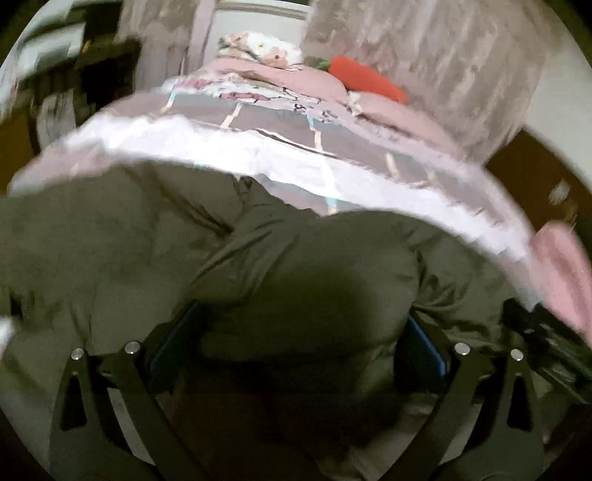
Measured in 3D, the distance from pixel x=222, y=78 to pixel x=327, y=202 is 780 millimetres.
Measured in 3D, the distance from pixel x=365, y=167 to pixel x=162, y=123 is 433 millimetres.
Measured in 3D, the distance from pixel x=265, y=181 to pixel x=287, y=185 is 32 millimetres.
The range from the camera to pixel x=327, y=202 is 324 millimetres.
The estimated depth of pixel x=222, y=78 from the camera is 724 millimetres.
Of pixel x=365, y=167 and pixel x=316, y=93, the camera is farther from pixel x=316, y=93.
